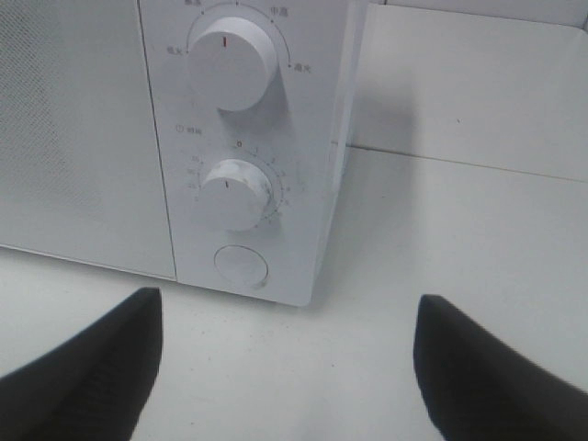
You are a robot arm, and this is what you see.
(1) What distance lies between the microwave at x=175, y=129 and the tips of the gripper?
Solution: 0.147m.
